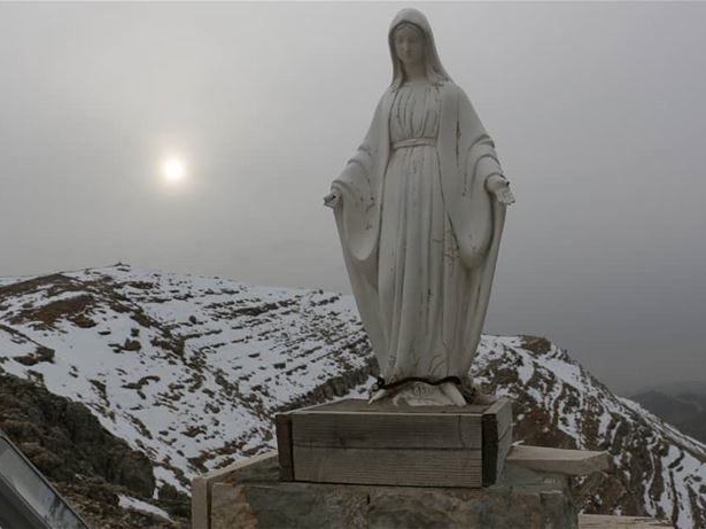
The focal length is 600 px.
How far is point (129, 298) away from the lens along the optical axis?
27.2 metres

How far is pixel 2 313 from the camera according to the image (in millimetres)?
21150

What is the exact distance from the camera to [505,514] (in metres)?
3.23

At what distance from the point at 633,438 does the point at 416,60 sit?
25844 mm

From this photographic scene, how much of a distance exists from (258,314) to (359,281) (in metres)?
28.7

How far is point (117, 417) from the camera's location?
47.7 ft

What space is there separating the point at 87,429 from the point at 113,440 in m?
0.53

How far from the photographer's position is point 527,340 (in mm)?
39309

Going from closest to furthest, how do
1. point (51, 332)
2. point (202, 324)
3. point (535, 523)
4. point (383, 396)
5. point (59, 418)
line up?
1. point (535, 523)
2. point (383, 396)
3. point (59, 418)
4. point (51, 332)
5. point (202, 324)

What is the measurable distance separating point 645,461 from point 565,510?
24.7 meters

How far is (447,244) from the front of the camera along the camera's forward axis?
437 cm

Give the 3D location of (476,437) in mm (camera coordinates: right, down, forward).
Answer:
(686, 960, 3326)

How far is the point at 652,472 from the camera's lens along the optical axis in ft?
78.1

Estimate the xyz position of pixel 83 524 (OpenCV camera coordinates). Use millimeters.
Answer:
(-1231, 1189, 2706)

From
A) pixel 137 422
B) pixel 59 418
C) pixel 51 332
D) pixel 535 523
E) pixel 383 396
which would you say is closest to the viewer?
pixel 535 523

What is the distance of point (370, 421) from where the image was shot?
3.50 meters

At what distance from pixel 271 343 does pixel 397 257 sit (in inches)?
972

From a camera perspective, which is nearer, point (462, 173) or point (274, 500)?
point (274, 500)

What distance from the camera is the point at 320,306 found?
3688cm

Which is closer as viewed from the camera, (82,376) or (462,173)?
(462,173)

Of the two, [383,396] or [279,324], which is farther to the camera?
[279,324]

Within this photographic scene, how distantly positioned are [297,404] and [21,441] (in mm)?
14574

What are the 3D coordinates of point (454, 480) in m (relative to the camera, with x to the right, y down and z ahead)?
(0.56, 1.21, 3.35)
